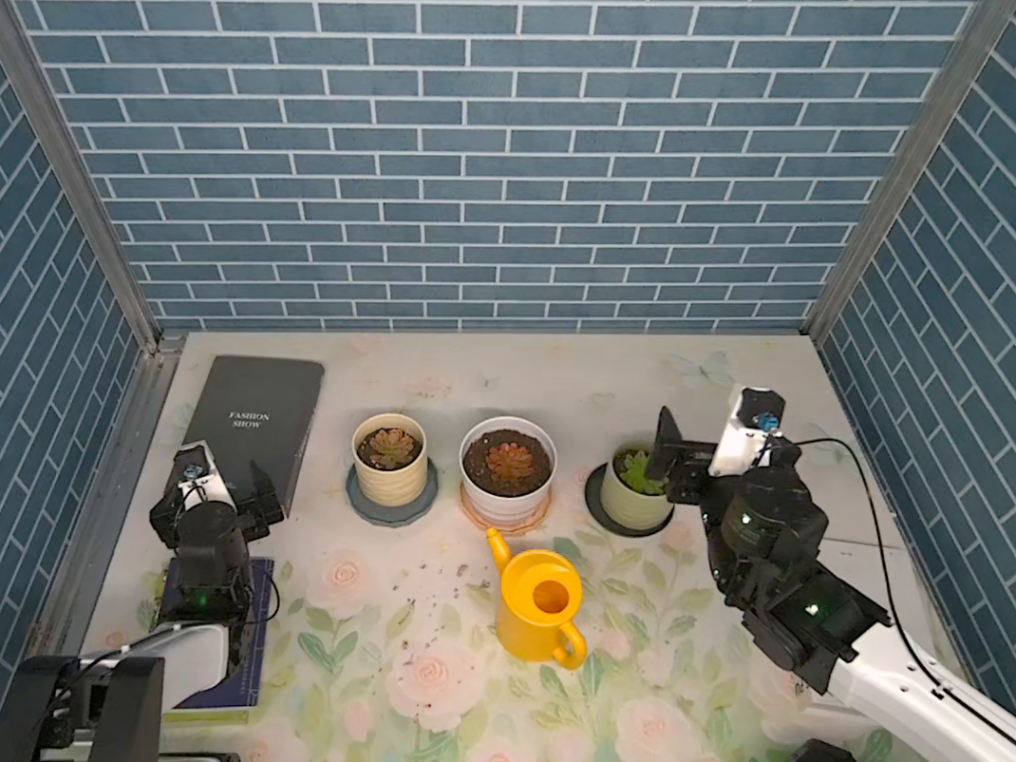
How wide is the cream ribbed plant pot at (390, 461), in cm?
10.0
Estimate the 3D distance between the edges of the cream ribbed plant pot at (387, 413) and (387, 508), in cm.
13.4
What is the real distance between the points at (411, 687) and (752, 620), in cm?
44.1
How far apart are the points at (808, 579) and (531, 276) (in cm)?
69.6
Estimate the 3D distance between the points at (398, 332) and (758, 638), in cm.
84.1
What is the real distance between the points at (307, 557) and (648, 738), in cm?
48.6
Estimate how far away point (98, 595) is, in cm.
92.9
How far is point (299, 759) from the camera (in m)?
0.80
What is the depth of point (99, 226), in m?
1.07
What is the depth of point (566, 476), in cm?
104.0
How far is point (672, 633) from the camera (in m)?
0.89
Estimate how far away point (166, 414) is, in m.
1.12
